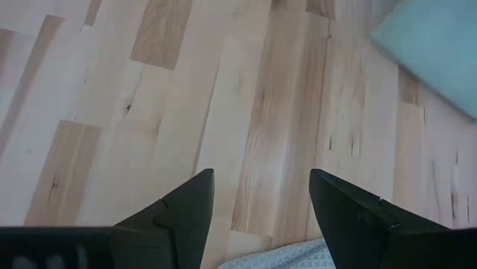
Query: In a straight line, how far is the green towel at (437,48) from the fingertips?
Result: About 29.4 cm.
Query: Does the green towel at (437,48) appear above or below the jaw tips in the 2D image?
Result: Above.
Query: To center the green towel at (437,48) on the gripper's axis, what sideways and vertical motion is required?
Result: Right: 21.3 cm, up: 5.2 cm.
